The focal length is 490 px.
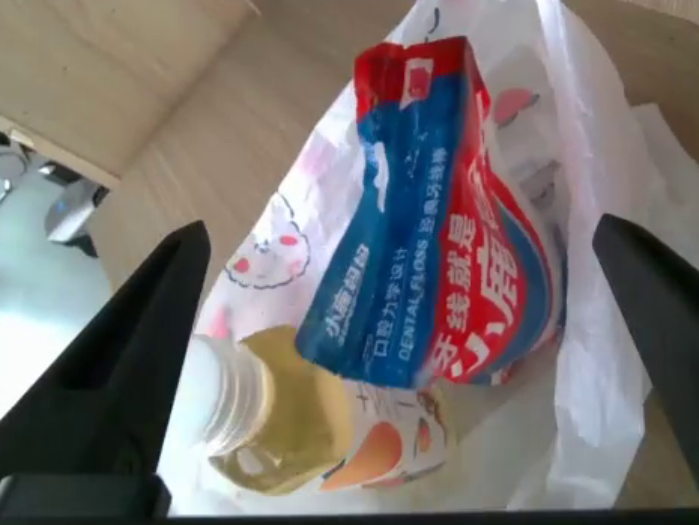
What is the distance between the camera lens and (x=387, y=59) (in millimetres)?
203

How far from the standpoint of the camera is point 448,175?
191 millimetres

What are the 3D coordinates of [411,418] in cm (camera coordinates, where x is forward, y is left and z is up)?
(23.6, -3.0, -7.5)

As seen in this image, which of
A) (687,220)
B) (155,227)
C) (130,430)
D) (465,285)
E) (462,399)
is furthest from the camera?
(155,227)

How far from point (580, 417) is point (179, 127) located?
1.671 ft

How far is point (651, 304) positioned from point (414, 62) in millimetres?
143

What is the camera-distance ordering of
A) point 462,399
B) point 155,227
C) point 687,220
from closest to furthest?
1. point 687,220
2. point 462,399
3. point 155,227

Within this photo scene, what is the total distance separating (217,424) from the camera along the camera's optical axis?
0.16 metres

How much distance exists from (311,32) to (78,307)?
167.5cm

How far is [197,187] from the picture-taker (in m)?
0.50

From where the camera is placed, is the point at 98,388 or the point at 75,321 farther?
the point at 75,321

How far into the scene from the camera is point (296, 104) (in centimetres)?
46.4

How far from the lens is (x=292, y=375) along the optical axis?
184 millimetres

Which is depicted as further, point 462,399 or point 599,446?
point 462,399

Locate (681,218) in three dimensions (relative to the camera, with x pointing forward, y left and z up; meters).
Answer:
(0.227, -0.157, 0.021)

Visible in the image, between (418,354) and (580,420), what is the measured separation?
3.15 inches

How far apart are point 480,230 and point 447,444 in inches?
5.41

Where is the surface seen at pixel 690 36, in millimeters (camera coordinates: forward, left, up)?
(289, -206, 136)

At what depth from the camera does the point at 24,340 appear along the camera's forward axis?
1929 millimetres

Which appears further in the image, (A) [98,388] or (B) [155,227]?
(B) [155,227]

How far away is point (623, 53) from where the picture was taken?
1.012ft

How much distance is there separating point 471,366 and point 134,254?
417 mm

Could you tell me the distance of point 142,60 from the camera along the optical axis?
1.769 ft
